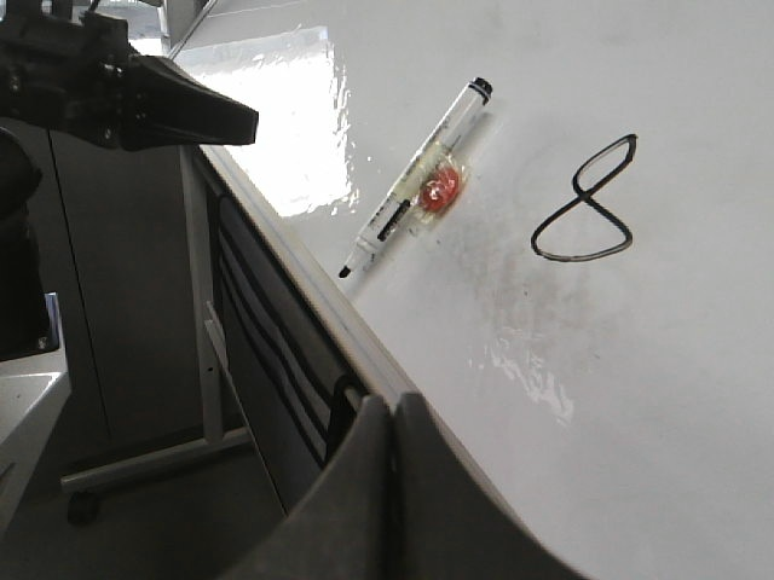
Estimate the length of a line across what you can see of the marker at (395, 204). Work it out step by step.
True size ≈ 14.3 cm
Edge pixels: (342, 277), (487, 82)
Size in pixels = √((487 - 342)² + (277 - 82)²) = 243 px
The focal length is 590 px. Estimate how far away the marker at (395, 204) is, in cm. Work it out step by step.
Distance from the camera = focal length · true size / size in pixels = 590 · 14.3 / 243 = 34.7 cm
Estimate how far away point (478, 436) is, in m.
0.267
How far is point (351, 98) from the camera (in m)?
0.484
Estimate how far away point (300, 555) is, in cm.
6.5
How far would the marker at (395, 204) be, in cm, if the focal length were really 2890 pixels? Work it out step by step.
Distance from the camera = focal length · true size / size in pixels = 2890 · 14.3 / 243 = 170.1 cm
